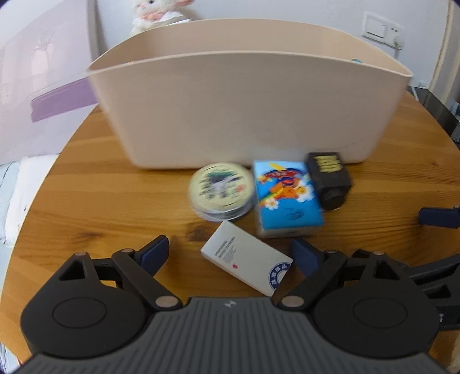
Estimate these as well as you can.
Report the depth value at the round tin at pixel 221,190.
7 inches
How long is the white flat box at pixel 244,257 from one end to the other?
2 inches
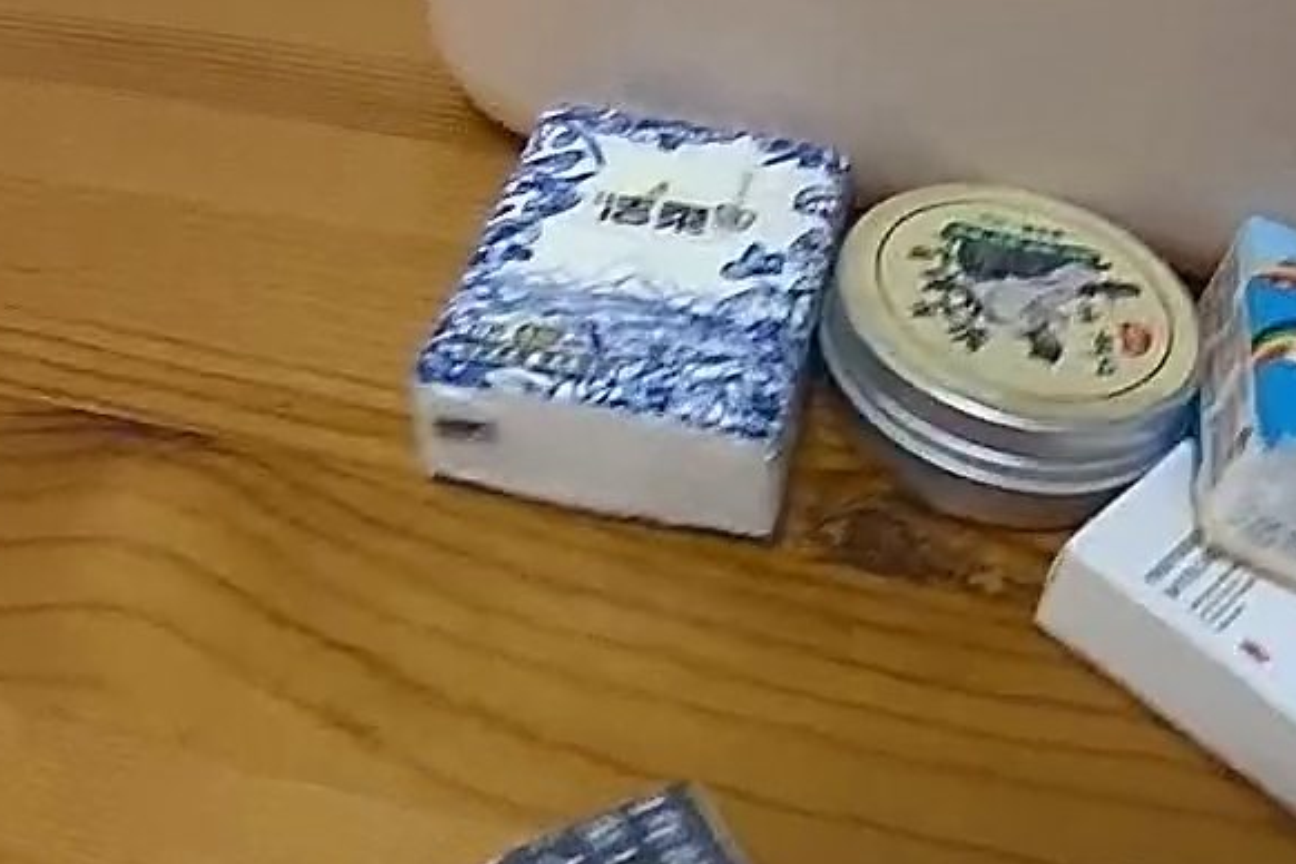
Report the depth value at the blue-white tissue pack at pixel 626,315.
8 inches
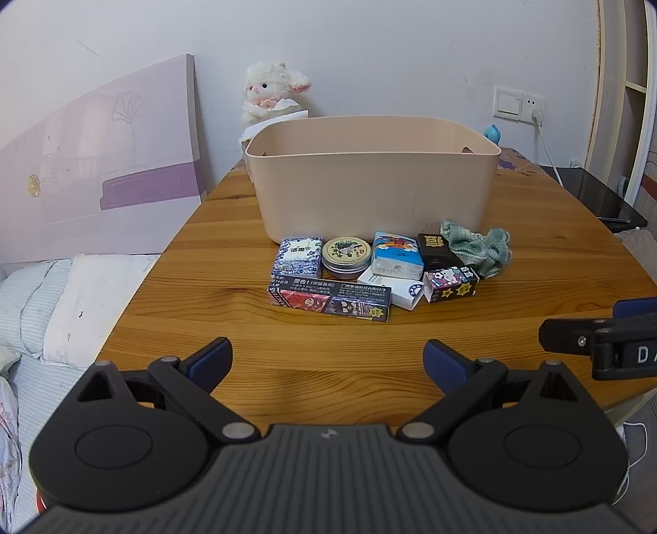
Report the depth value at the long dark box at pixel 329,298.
10 inches
